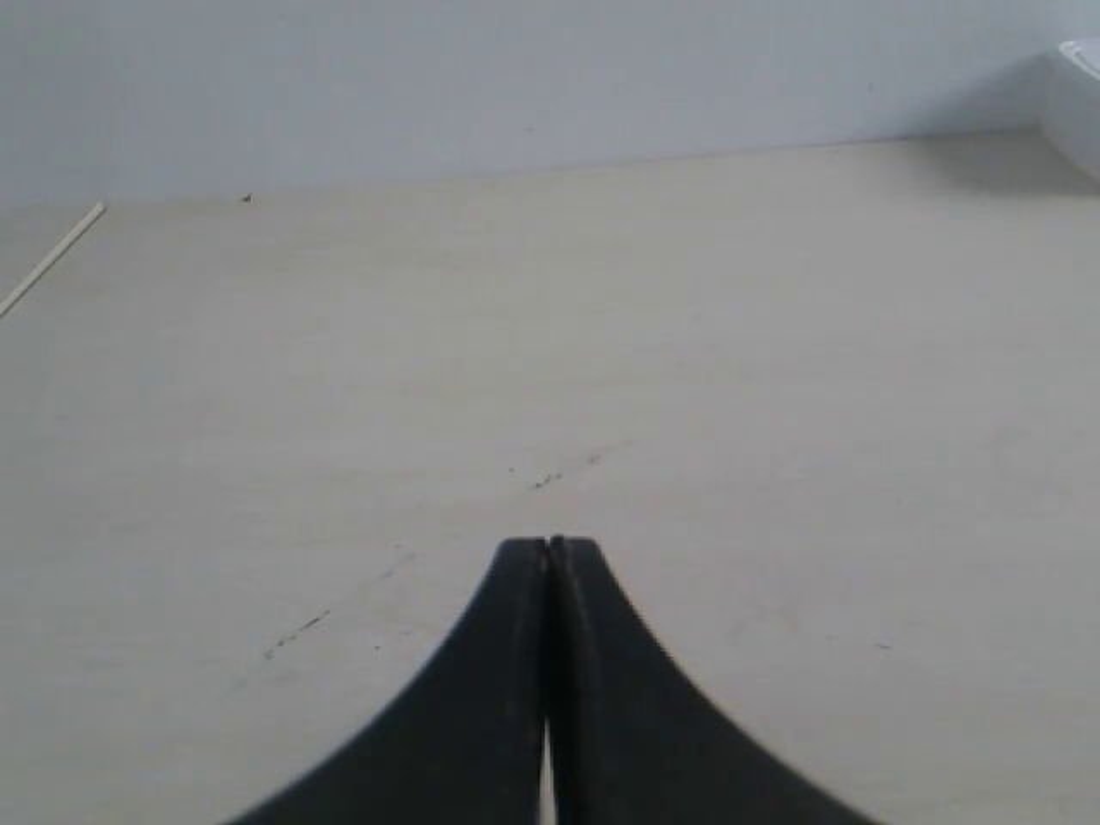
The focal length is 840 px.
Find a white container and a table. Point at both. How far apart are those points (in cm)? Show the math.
White container: pixel (1080, 105), depth ≈ 56.9 cm
Table: pixel (518, 344), depth ≈ 47.7 cm
Gap in the image plane ≈ 40.5 cm
Depth gap = 56.9 − 47.7 = 9.2 cm
Straight-line distance = √(gap in the image plane² + depth gap²) = √(40.5² + 9.2²) = 41.5 cm
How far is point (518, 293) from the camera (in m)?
0.524
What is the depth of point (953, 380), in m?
0.413
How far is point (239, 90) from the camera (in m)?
0.643
